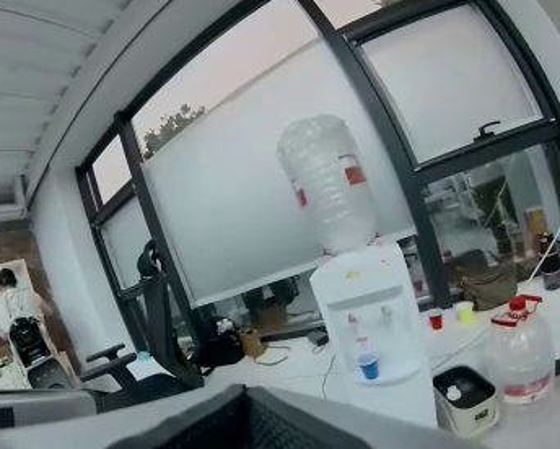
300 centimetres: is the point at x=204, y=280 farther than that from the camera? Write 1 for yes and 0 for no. 0
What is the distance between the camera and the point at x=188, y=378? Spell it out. Ninety-five centimetres
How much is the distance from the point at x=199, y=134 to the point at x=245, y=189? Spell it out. Fifty-five centimetres
